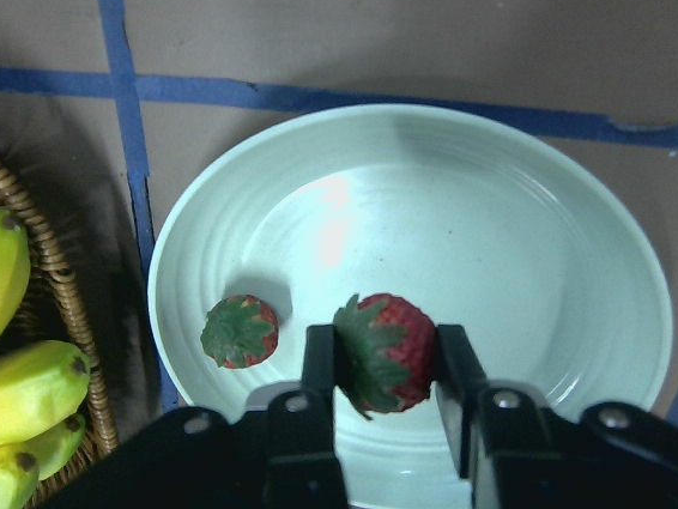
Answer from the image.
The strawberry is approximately 23 mm in width.
